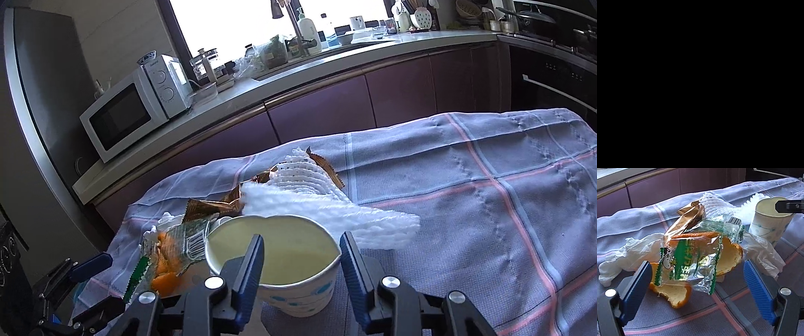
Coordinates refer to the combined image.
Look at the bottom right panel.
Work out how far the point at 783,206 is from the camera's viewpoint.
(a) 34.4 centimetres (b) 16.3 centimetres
b
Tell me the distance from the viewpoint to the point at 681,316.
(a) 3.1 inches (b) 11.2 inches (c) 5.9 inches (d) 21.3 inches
c
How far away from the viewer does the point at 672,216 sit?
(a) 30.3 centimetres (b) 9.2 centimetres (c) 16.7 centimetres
a
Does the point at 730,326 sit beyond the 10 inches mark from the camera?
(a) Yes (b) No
b
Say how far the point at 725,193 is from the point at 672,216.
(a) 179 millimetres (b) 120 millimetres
a
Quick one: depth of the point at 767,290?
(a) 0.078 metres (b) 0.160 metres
a
